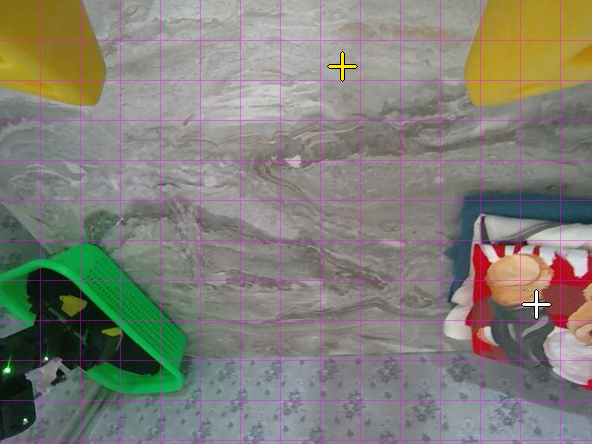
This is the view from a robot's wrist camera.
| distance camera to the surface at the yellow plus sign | 38.5 centimetres |
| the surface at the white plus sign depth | 38.0 centimetres |
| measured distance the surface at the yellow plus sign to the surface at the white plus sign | 32.6 centimetres |
